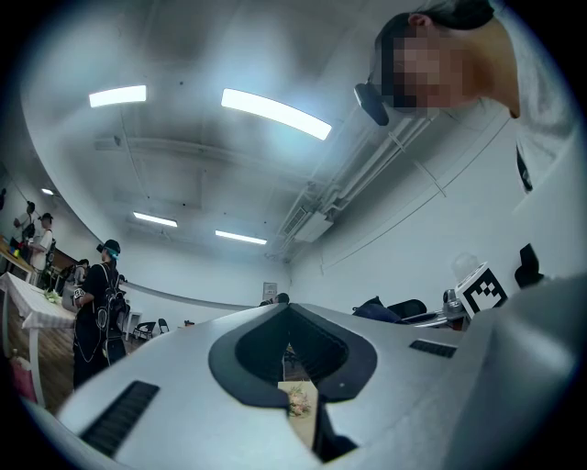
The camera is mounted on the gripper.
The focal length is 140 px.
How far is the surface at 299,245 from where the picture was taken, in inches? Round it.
172 inches
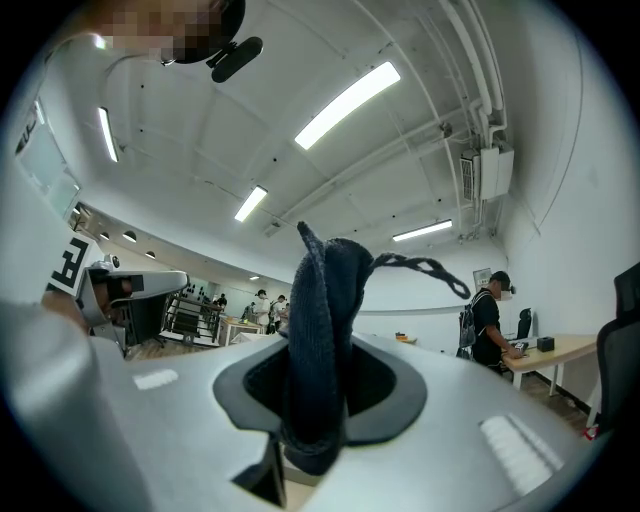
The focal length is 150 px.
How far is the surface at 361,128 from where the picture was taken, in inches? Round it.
70 inches
